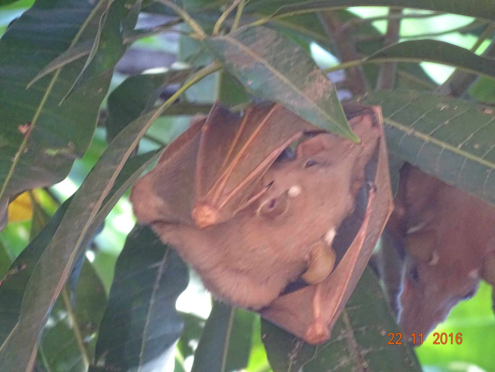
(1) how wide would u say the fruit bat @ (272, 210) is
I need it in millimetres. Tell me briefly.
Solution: In reality, the fruit bat @ (272, 210) is 107 mm wide.
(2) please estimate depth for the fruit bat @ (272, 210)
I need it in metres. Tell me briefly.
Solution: In camera coordinates, the fruit bat @ (272, 210) has a depth of 0.306 m.
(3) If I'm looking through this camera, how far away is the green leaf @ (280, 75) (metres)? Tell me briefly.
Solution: The camera is separated from the green leaf @ (280, 75) by 0.285 m.
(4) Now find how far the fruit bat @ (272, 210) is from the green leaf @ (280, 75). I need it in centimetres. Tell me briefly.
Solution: A string stretched from the green leaf @ (280, 75) to the fruit bat @ (272, 210) would measure 6.1 cm.
